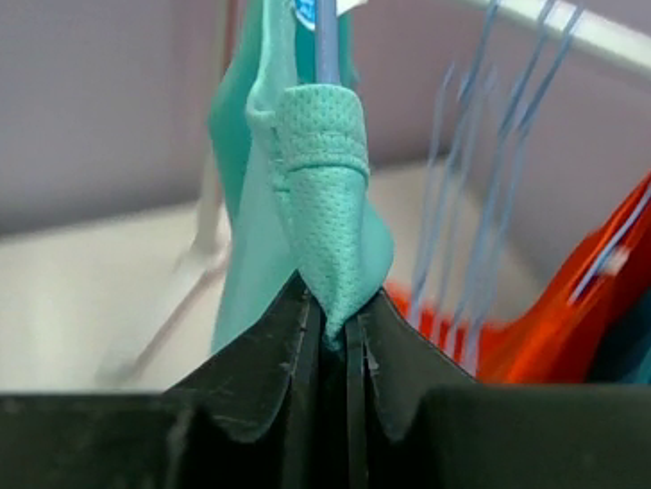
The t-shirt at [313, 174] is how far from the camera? Around 114 mm.
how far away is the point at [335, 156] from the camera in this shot Approximately 113 mm.
